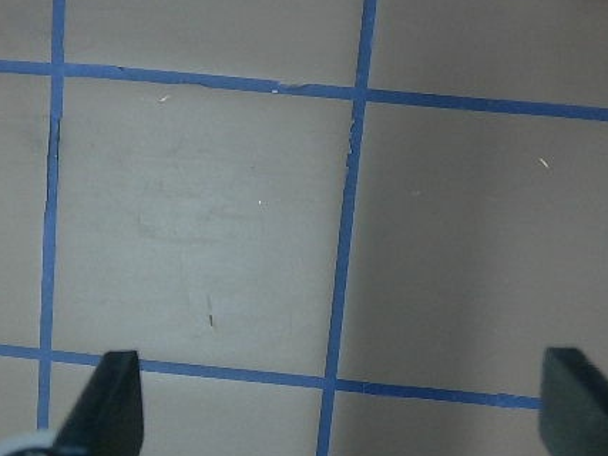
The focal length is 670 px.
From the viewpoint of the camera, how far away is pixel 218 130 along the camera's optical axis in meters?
0.52

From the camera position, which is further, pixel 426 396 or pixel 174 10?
pixel 426 396

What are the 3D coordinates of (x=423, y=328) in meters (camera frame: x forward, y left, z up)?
(0.547, -0.097, -0.081)

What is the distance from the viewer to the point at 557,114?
20.14 inches

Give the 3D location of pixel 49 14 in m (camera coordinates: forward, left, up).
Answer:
(0.510, 0.199, 0.166)

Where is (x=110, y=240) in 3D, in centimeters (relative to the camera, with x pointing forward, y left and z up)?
(54.2, 15.8, -1.0)

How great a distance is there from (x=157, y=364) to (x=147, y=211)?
0.424 feet

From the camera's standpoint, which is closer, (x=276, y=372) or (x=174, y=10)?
(x=174, y=10)

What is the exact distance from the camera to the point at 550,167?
20.44 inches

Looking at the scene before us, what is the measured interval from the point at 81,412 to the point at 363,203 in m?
0.42

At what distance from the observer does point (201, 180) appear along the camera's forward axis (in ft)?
1.74

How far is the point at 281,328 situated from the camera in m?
0.55

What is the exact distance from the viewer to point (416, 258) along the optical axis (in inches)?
21.11

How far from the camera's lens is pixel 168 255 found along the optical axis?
54.3cm

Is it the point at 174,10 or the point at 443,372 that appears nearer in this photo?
the point at 174,10

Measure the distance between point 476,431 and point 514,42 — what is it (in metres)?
0.32

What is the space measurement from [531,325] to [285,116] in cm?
25.9

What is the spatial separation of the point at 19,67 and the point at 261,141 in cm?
20.0

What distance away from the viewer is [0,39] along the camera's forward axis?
20.25 inches

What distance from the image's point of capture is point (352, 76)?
0.51m

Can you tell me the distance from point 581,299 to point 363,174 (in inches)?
7.92
